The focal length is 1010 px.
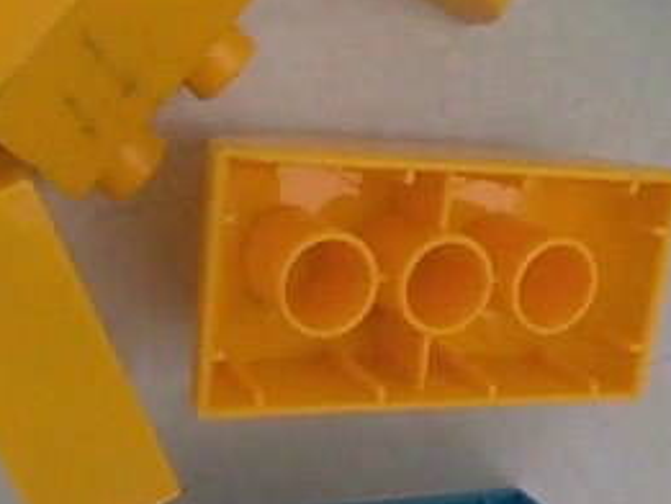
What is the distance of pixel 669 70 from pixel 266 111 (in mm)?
64

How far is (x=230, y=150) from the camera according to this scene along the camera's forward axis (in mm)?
110

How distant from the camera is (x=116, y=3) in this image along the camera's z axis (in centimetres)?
9.8

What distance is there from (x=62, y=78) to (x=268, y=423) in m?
0.065

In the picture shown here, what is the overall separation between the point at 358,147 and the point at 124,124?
3.0 centimetres

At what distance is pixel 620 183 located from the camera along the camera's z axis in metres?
0.134

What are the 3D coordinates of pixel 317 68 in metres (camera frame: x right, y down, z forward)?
(-0.003, -0.024, 0.137)

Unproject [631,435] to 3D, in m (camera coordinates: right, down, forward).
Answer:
(0.050, 0.031, 0.173)

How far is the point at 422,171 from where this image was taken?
127 millimetres

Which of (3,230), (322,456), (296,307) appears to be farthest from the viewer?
(322,456)

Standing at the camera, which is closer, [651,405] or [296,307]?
[296,307]

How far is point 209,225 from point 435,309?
33mm

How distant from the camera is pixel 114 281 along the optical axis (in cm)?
13.2

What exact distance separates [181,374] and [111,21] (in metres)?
0.056

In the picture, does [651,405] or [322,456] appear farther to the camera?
[651,405]

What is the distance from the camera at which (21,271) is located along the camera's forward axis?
0.096m

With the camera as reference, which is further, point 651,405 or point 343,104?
point 651,405

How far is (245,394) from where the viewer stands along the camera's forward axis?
0.119 metres

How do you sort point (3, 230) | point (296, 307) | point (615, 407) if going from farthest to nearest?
point (615, 407) > point (296, 307) > point (3, 230)

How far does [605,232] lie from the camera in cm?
13.7

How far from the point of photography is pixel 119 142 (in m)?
0.111

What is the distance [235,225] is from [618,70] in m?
0.068

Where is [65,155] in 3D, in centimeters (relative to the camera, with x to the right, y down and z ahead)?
(-2.8, -1.0, 10.5)
